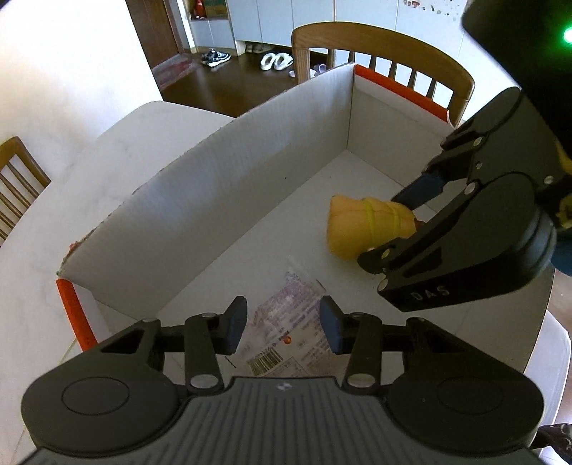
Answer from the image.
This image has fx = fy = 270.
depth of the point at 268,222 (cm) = 22.2
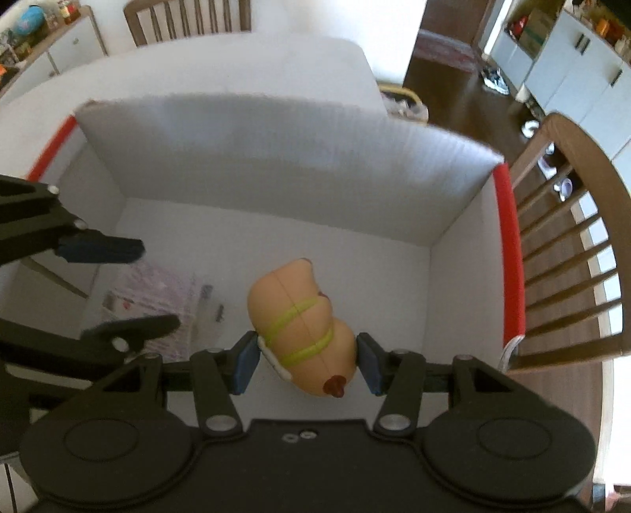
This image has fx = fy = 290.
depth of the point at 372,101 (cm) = 29.3
